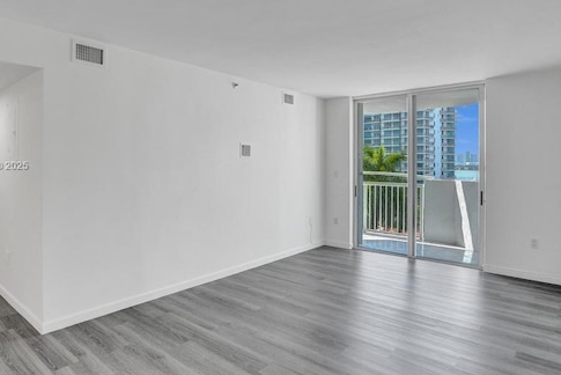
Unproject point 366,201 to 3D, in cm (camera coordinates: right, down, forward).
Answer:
(140, 23, 643)

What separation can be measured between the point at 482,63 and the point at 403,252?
9.58 ft

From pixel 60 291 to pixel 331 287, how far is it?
2.74 m

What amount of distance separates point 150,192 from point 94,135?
81 cm

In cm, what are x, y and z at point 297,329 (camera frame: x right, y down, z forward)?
(13, 118, 326)

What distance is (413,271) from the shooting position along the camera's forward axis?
5069mm

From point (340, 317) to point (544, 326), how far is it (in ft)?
5.61

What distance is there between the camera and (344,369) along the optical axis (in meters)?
2.66

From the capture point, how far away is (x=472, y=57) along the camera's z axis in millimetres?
3957

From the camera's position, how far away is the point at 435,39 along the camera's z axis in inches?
133

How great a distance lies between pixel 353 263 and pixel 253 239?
4.72ft

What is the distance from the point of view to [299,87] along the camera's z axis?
17.8ft

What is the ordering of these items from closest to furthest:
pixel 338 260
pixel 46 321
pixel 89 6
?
pixel 89 6, pixel 46 321, pixel 338 260

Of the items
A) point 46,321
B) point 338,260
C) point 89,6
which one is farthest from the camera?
point 338,260

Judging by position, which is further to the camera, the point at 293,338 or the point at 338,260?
the point at 338,260

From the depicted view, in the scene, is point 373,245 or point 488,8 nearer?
point 488,8

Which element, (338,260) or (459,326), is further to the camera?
(338,260)

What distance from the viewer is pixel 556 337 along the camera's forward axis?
331cm

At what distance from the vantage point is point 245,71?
441cm

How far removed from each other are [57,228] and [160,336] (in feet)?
4.05

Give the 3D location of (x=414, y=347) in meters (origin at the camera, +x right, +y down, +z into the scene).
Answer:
(0.99, 1.20, 3.01)

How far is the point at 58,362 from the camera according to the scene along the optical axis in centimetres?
257

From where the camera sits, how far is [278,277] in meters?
4.71
